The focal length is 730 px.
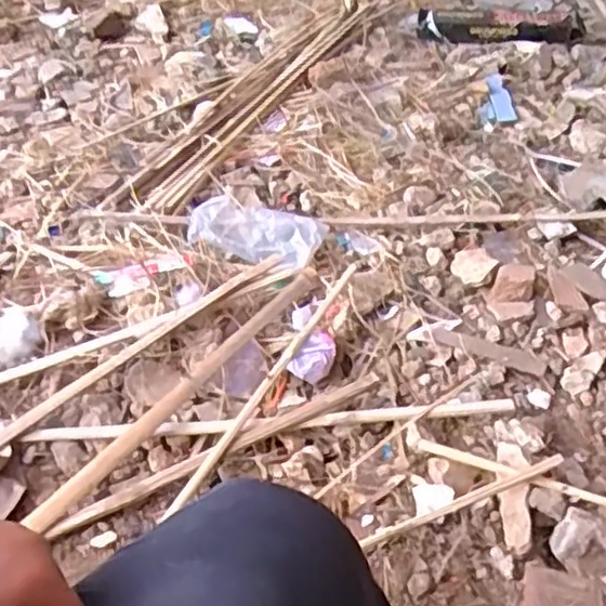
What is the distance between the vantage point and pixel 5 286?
1.105 meters

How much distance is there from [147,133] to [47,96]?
272 mm

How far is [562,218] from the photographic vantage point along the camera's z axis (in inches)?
49.51

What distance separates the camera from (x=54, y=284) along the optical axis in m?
1.109

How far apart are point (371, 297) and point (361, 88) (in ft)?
2.124

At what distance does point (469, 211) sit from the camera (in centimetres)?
127.0

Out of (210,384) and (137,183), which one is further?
(137,183)

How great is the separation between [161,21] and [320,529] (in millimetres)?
1609

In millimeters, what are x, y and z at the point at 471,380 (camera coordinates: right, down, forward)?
(235, 109, 1030)

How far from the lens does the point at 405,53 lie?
5.642 ft

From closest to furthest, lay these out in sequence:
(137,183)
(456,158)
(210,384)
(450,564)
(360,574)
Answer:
(360,574) → (450,564) → (210,384) → (137,183) → (456,158)

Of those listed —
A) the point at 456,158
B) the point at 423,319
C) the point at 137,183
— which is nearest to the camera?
the point at 423,319

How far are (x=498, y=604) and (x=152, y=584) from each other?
0.532m

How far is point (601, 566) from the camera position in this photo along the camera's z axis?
2.741 ft

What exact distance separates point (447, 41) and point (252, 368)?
110.7 centimetres

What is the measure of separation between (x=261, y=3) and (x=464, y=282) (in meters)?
1.145

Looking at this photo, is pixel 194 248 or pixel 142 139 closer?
pixel 194 248

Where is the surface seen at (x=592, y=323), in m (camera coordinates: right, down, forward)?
(0.428, 0.030, 1.094)

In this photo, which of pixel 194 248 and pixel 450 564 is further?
pixel 194 248

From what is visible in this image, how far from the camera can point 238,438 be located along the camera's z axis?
908mm

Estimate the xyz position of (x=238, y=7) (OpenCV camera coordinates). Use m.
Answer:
(-0.169, -0.771, 1.908)

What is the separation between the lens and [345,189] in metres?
1.319

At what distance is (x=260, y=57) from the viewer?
66.13 inches
